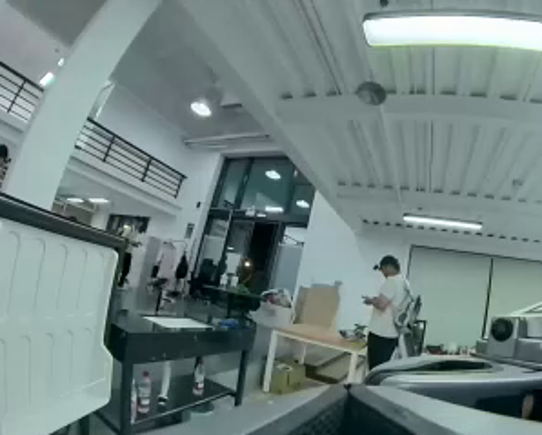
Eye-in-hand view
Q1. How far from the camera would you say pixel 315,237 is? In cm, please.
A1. 582.1 centimetres.

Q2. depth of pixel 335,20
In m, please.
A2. 1.642 metres.

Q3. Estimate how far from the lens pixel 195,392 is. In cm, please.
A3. 171.4 centimetres.

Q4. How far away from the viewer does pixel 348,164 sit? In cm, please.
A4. 341.1 centimetres.

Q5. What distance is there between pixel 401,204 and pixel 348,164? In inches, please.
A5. 39.2 inches.

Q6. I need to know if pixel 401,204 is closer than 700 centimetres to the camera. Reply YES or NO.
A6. YES.

